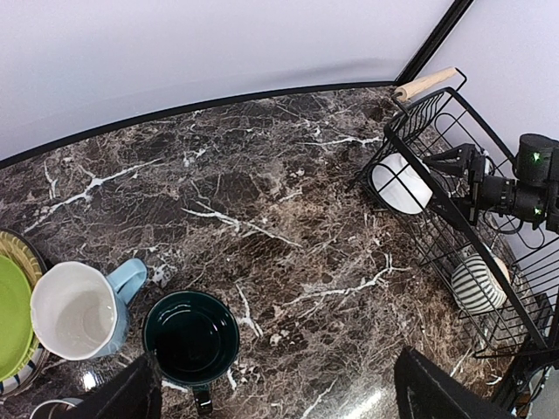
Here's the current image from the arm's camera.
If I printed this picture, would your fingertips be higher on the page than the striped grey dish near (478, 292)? no
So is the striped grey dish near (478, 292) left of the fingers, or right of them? right
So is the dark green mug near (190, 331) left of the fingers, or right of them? left
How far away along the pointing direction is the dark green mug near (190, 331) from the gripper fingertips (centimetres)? 16.4
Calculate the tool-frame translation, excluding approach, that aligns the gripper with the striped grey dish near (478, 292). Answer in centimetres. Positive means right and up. (31.3, -18.1)
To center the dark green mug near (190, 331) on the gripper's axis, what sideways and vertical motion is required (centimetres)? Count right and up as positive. (-9.4, -16.1)
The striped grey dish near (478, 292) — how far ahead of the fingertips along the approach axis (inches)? 9.1
